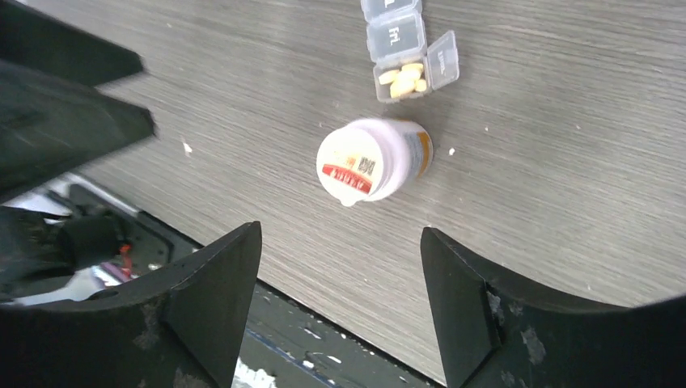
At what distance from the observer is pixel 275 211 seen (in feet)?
1.14

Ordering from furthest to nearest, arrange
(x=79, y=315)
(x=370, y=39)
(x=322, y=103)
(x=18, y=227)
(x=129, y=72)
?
(x=18, y=227) > (x=322, y=103) > (x=370, y=39) > (x=129, y=72) > (x=79, y=315)

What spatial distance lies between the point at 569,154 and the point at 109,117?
10.37 inches

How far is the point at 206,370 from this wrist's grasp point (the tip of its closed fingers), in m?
0.07

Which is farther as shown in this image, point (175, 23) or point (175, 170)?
point (175, 170)

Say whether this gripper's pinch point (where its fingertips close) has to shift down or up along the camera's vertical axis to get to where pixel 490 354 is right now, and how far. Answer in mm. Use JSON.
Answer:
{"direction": "down", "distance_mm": 20}

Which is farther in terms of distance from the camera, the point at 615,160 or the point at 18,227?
the point at 18,227

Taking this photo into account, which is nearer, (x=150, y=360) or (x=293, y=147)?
(x=150, y=360)

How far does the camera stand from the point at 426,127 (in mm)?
272

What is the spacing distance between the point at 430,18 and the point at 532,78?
0.09 meters

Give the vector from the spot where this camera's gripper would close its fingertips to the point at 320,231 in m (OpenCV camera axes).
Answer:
(-0.020, 0.017, 0.179)

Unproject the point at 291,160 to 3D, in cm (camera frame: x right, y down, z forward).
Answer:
(-5.0, -3.3, 32.8)

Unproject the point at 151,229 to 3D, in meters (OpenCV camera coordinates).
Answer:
(-0.236, 0.042, 0.424)

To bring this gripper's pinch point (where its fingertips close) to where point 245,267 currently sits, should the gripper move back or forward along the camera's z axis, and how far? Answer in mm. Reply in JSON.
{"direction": "back", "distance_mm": 20}

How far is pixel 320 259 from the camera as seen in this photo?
33.4 centimetres

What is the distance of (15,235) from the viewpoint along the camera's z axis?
33.6 centimetres

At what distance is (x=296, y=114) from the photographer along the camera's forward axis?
1.042 ft

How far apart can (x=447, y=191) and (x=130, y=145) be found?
214mm

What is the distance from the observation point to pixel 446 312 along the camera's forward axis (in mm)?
114

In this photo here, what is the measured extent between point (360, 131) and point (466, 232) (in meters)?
0.14

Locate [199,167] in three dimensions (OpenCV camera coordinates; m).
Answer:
(-0.158, -0.030, 0.379)

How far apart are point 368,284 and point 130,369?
10.48 inches

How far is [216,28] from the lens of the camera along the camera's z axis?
0.34 meters

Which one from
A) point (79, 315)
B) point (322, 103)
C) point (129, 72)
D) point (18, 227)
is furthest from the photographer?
point (18, 227)

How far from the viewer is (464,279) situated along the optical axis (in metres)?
0.10

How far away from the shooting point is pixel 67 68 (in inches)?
7.68

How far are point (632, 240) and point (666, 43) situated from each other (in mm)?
122
